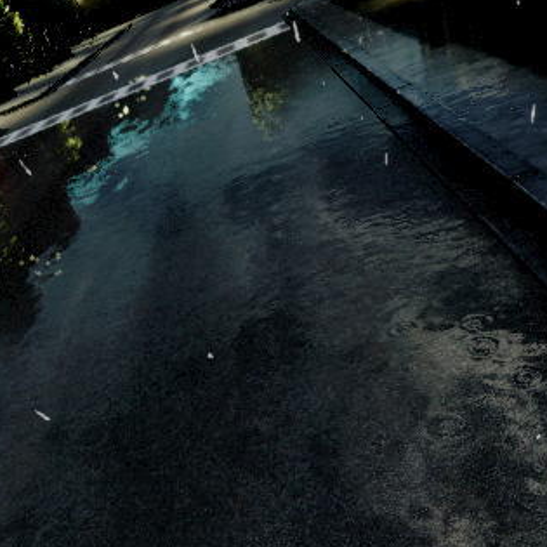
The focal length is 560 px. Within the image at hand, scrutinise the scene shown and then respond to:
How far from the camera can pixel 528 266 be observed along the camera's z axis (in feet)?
17.8

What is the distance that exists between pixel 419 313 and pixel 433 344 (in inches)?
20.5

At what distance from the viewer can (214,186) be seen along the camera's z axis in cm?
1067

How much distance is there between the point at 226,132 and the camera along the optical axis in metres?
13.8

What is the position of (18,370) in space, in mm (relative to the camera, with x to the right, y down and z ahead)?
(-3306, 1249, 6862)

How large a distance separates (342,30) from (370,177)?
11.2m

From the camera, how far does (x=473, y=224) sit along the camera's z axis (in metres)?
6.55

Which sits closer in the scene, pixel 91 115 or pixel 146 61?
pixel 91 115

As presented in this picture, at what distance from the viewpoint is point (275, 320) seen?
19.9ft

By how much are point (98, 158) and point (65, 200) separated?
3.07m

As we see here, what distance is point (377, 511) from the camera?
357 centimetres

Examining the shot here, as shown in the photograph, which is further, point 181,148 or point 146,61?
point 146,61

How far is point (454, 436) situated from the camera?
3.97m

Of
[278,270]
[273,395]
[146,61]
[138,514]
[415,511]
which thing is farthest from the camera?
[146,61]

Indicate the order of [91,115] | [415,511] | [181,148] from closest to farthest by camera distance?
[415,511] < [181,148] < [91,115]

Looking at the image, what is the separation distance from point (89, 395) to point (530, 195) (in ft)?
16.6

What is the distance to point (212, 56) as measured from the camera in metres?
25.8

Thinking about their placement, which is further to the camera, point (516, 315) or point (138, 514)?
point (516, 315)

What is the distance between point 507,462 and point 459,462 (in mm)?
301

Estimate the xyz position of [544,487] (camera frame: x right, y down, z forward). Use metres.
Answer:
(1.69, 1.34, 3.41)

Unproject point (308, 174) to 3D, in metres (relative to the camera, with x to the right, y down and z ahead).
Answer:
(0.53, -1.53, 9.62)

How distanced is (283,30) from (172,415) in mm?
22511

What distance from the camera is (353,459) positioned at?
13.2ft
